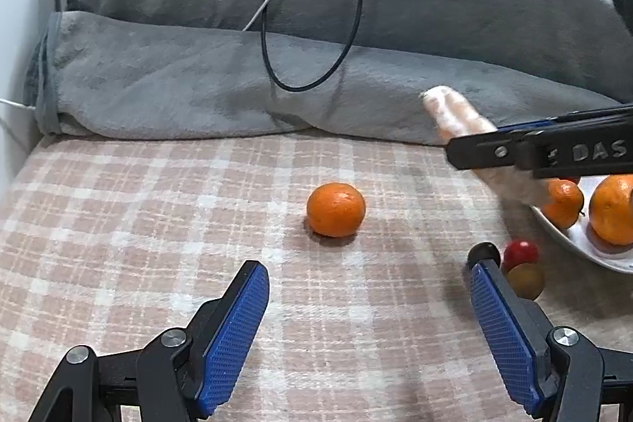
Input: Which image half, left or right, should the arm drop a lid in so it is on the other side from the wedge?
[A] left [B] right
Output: [A] left
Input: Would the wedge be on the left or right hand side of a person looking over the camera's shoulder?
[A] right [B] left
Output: [A] right
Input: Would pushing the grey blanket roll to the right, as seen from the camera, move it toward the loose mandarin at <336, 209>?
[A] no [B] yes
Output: [B] yes
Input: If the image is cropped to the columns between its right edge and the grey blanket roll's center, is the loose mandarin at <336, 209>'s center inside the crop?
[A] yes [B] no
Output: [A] yes
